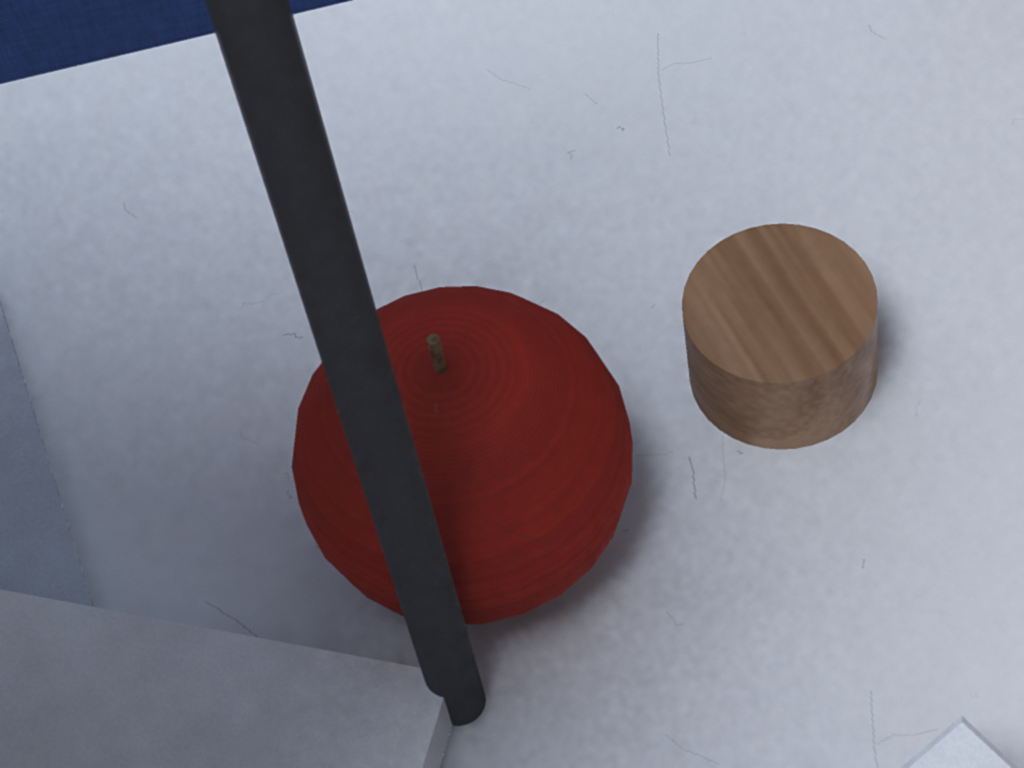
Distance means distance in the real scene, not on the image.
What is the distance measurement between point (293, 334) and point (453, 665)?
114 millimetres

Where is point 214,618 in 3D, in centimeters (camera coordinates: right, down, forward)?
(-6.4, 5.0, 54.6)

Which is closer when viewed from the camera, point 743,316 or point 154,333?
point 743,316

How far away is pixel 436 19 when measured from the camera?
0.633 m

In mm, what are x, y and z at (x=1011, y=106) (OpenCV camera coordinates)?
(117, -65, 597)

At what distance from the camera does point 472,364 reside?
49.7cm

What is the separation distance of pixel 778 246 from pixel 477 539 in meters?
0.105

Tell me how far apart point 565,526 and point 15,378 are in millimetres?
153

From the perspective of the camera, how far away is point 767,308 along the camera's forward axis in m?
0.542

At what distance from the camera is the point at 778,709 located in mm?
519

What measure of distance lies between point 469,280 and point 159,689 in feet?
0.411

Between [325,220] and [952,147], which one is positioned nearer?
[325,220]

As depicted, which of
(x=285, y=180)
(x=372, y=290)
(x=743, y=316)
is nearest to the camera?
(x=285, y=180)

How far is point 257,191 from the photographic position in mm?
610

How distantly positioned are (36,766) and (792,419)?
6.79 inches

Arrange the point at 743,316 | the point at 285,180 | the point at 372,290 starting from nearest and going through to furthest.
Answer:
the point at 285,180 → the point at 743,316 → the point at 372,290

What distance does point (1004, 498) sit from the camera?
0.540 metres

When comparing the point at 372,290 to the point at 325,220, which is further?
the point at 372,290

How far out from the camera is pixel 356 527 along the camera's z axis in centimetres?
49.9

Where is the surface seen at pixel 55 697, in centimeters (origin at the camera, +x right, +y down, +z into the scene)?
(-9.3, 6.4, 52.3)

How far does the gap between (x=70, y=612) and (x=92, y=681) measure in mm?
18

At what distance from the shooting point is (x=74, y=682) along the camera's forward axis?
524mm

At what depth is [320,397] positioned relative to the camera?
508 mm
